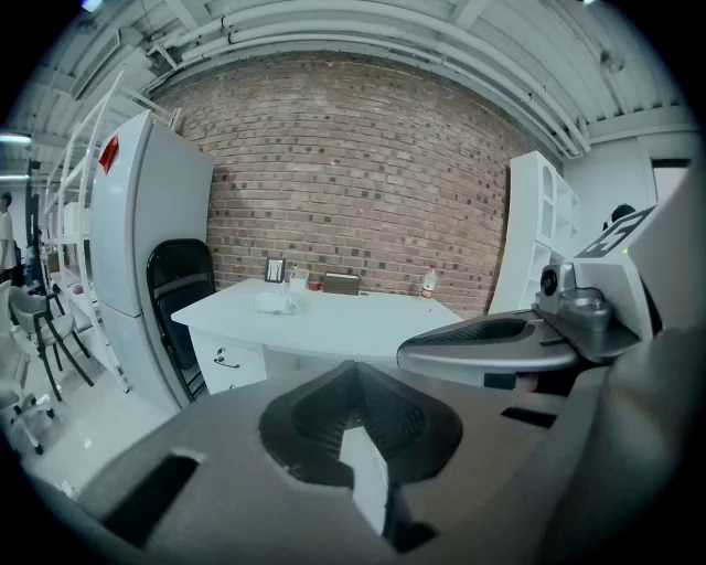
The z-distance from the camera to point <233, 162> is 0.788 m.
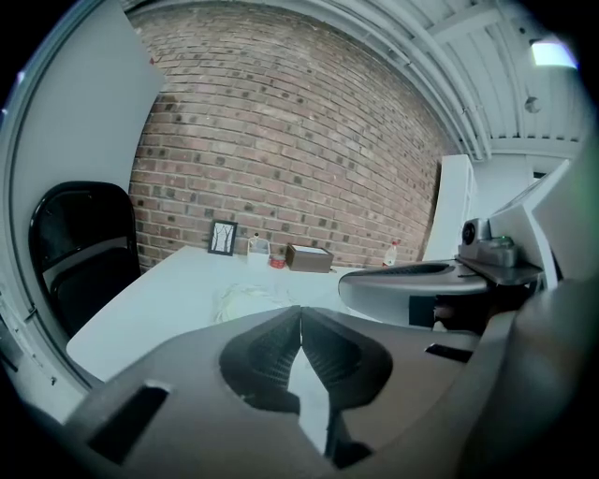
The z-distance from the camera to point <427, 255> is 1.048 m.
